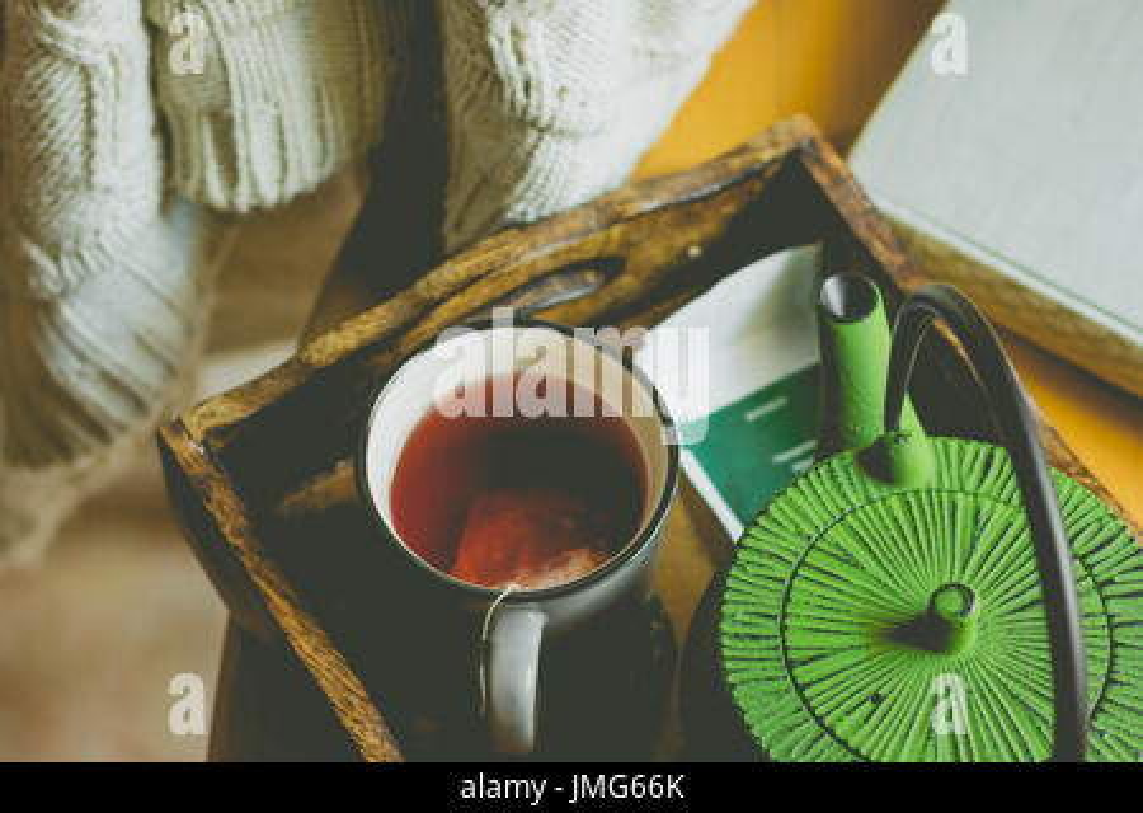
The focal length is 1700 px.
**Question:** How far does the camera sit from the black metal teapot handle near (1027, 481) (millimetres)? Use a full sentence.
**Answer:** Seen from the camera, the black metal teapot handle near (1027, 481) lies at a depth of 380 millimetres.

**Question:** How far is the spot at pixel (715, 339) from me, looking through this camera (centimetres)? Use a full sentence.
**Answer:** The spot at pixel (715, 339) appears at a camera distance of 57.8 centimetres.

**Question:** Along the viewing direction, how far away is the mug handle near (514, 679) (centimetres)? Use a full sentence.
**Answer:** Along the camera's viewing axis, the mug handle near (514, 679) is 44.4 centimetres out.

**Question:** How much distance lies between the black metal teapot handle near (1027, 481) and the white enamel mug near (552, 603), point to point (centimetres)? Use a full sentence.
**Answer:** Measured in 3D, the distance from the black metal teapot handle near (1027, 481) to the white enamel mug near (552, 603) is 13.7 centimetres.

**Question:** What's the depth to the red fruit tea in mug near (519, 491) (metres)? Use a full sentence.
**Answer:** The red fruit tea in mug near (519, 491) appears at a camera distance of 0.520 metres.

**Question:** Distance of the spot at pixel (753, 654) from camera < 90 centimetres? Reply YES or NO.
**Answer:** YES

